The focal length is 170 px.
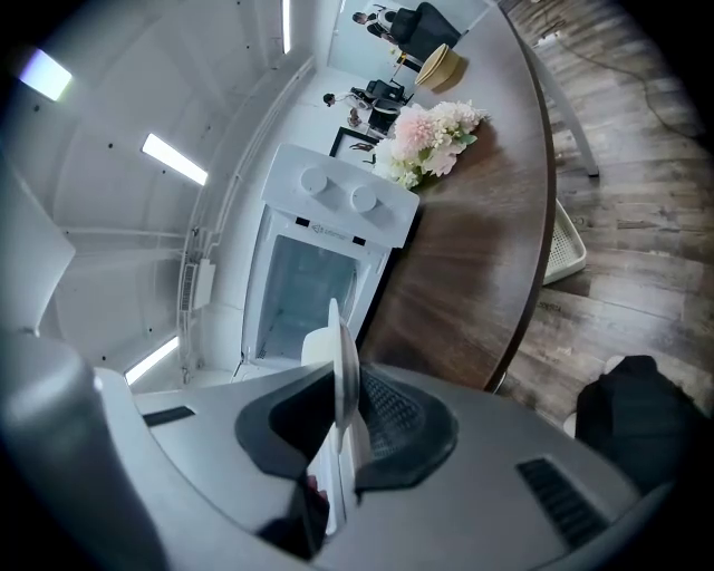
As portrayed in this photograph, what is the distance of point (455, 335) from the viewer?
157 mm

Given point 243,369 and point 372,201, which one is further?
point 243,369

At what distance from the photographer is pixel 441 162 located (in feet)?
0.718

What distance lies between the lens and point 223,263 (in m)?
2.979

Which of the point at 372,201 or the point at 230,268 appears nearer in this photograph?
the point at 372,201

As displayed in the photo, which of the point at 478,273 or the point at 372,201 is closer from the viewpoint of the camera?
the point at 478,273

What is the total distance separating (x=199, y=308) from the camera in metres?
2.867

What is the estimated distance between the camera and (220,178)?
235.6 centimetres

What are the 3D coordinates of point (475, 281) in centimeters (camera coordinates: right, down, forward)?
(12.2, 0.0, 15.1)

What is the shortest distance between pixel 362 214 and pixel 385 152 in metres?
0.133

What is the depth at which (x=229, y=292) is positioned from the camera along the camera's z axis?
3121 millimetres

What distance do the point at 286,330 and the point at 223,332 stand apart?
4049 millimetres

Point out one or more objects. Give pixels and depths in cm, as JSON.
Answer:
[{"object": "plate", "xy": [344, 369], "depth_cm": 9.4}]

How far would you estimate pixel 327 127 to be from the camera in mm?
2817

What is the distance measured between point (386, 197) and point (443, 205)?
0.293ft

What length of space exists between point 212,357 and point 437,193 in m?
5.134

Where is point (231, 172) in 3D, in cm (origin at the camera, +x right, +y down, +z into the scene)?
(-231.0, -204.6, 238.9)

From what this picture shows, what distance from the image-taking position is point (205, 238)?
99.34 inches
